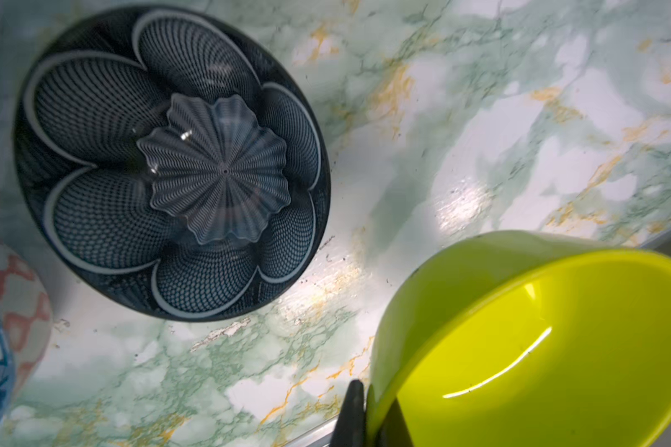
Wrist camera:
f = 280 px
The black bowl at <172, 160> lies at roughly 147 millimetres from the camera.
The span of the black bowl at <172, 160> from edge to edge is 114 millimetres.
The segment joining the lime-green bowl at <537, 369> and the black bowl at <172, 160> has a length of 205 millimetres.
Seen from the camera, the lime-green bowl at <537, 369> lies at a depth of 131 millimetres.
